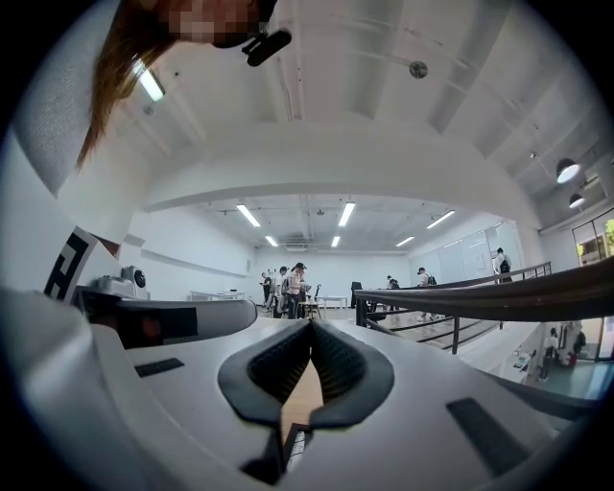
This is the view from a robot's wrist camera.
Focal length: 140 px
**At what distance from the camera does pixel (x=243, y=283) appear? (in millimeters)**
5769 millimeters

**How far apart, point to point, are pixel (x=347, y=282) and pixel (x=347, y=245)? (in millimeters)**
1522 millimeters

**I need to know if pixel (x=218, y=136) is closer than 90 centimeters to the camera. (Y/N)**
N

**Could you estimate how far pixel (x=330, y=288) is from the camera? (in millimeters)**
5678 millimeters

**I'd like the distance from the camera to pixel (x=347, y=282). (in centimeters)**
570.9 centimeters

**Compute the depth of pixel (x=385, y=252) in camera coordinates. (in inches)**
234.2 inches

